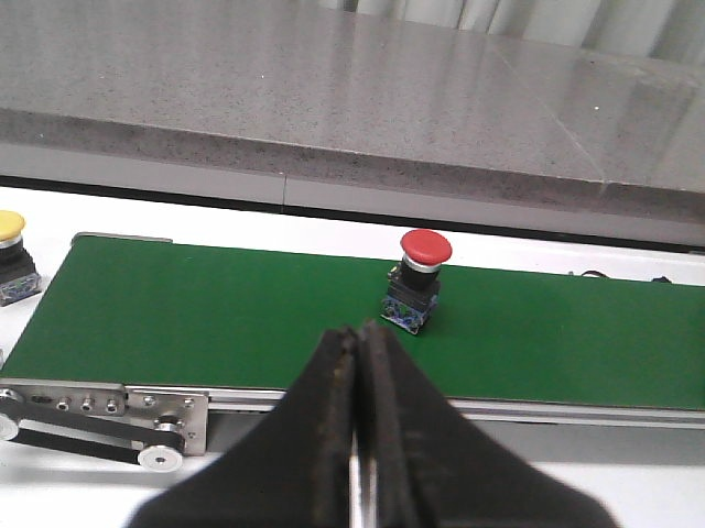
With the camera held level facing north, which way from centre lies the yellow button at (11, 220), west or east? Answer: west
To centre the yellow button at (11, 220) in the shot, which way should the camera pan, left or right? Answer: left
